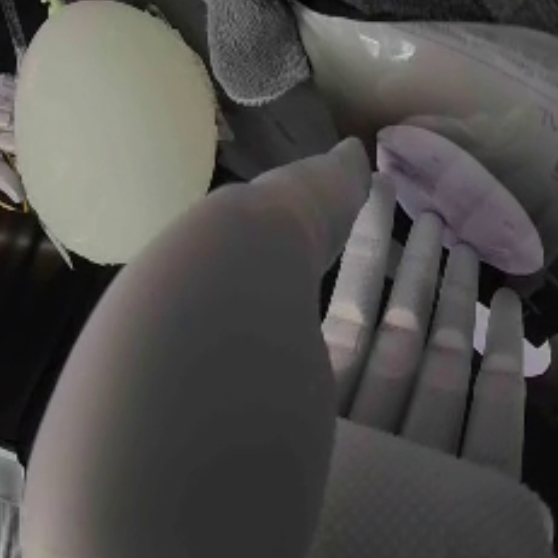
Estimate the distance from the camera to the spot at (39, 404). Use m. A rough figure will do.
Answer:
About 1.26 meters.
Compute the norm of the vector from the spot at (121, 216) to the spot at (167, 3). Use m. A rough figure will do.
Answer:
About 0.12 meters.
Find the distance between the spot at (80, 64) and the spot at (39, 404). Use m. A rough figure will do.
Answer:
About 1.59 meters.
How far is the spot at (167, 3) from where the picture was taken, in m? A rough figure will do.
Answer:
About 0.19 meters.
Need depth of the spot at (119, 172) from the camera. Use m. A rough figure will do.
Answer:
About 0.20 meters.
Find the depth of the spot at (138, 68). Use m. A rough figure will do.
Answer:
About 0.19 meters.
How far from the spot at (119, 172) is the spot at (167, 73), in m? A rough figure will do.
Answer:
About 0.06 meters.
